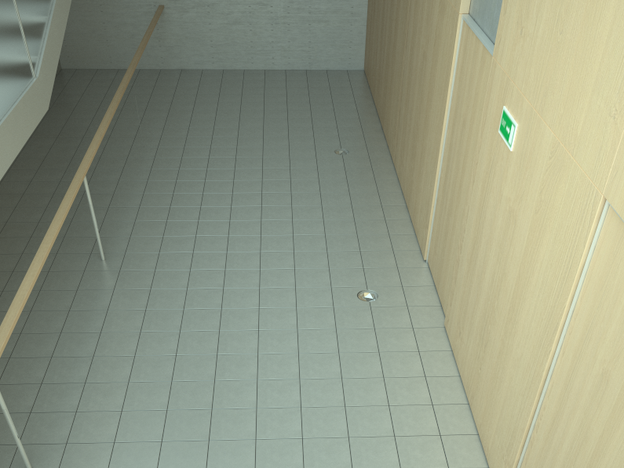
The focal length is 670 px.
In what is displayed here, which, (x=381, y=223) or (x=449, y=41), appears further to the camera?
(x=381, y=223)

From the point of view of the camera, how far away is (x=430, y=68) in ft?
21.7

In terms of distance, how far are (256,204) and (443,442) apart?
12.8 ft

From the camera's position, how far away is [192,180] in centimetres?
811

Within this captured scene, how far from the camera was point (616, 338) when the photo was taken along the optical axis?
2.76 meters

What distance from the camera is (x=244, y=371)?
507 cm

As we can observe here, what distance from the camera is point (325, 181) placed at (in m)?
8.14

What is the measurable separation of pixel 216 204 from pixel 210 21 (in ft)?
15.5

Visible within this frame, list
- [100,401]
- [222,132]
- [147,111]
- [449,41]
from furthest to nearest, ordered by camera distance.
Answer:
[147,111] > [222,132] > [449,41] > [100,401]

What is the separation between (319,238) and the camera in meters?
6.96

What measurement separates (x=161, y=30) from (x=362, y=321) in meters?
7.30

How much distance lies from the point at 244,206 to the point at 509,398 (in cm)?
429

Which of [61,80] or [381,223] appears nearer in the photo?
[381,223]

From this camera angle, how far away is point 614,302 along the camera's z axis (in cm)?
281

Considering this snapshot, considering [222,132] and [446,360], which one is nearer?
[446,360]

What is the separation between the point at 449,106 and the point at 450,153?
371 millimetres

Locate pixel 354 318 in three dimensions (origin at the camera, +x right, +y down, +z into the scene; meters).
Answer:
(0.36, 0.70, 5.73)

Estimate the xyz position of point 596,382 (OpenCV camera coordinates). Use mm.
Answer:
(1259, 630, 2881)

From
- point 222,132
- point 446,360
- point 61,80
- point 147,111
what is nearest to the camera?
point 446,360

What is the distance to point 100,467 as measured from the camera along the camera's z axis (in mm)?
4172

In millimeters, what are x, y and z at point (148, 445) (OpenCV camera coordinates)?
(-1119, 1393, 4355)

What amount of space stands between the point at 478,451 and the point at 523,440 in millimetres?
765

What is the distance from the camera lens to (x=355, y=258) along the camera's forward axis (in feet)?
21.7
